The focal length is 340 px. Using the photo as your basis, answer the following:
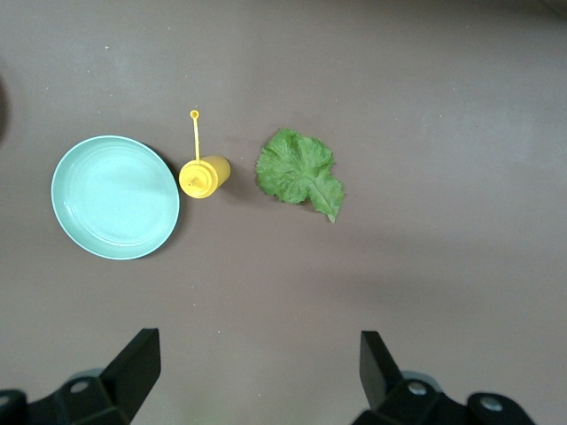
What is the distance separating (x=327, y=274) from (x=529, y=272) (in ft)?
1.17

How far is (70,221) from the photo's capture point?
55.2 cm

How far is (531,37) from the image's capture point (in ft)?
1.70

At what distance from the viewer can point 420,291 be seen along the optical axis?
600 millimetres

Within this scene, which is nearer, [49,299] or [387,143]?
[387,143]

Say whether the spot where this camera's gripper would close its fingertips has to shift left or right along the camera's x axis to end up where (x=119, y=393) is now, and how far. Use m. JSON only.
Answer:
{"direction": "left", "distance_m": 0.045}

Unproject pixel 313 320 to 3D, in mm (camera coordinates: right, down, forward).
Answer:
(49, 191, 610)

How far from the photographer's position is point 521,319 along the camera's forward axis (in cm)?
61.3

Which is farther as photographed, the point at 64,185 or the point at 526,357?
the point at 526,357

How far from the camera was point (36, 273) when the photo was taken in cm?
58.4

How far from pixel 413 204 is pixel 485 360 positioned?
33.5cm

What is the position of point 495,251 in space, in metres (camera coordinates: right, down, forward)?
(0.362, 0.064, 0.586)

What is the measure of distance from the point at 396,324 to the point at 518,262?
23.7cm

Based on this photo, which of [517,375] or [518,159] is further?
[517,375]

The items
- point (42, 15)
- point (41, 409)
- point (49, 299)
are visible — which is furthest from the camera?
point (49, 299)

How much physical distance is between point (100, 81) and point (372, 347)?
0.57 m

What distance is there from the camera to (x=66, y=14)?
0.51 metres

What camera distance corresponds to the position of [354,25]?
514mm

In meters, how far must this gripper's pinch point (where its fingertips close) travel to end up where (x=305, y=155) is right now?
0.39

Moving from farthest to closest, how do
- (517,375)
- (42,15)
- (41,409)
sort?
(517,375), (42,15), (41,409)

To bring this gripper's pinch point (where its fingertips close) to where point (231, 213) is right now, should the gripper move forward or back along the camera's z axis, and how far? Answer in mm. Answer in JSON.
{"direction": "forward", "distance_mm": 406}

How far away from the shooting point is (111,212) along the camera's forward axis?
558 millimetres

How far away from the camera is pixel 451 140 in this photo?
1.799 ft

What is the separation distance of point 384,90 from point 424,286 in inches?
13.31

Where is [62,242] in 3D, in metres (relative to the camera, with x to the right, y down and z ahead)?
(-0.377, 0.048, 0.574)

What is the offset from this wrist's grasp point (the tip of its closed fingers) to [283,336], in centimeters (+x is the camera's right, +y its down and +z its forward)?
(0.6, 16.1, 45.1)

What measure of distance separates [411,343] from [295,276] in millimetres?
251
